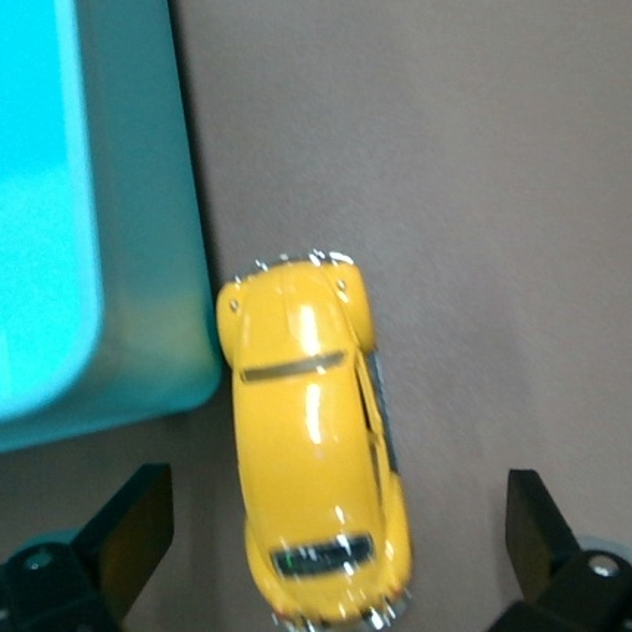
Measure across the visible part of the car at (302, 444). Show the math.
Actual size ≈ 4.2 cm
Opposite edges: (238, 453), (388, 434)
Size in pixels = √((388 - 238)² + (453 - 434)²) = 151 px
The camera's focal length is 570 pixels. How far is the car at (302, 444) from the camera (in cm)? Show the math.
Distance = focal length × actual size / size in pixels = 570 × 4.2 / 151 = 15.9 cm
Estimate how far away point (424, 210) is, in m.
0.204
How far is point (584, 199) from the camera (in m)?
0.204
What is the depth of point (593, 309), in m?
0.194
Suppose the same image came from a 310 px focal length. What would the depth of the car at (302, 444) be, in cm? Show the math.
Distance = focal length × actual size / size in pixels = 310 × 4.2 / 151 = 8.6 cm
